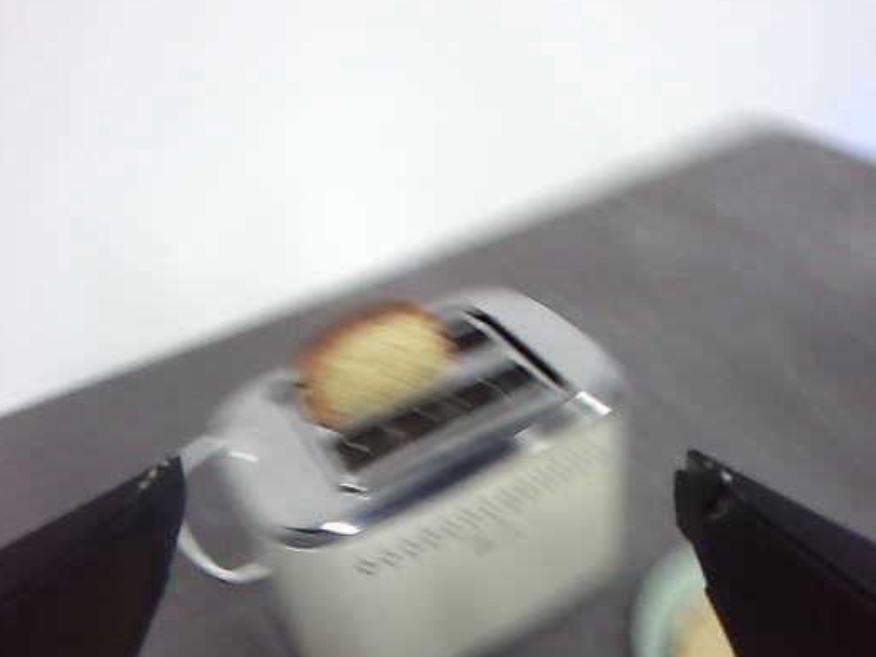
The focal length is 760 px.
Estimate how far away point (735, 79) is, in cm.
114.2
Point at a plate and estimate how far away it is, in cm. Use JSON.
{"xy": [673, 588], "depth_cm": 8.6}
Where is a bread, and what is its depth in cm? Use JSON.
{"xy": [384, 357], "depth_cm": 50.4}
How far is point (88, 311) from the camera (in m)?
0.838
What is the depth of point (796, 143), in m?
1.129
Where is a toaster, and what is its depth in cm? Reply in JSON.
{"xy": [422, 533], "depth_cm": 44.3}
